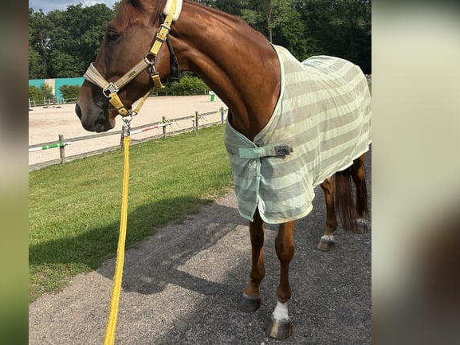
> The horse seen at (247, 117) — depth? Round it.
About 7 ft from the camera.
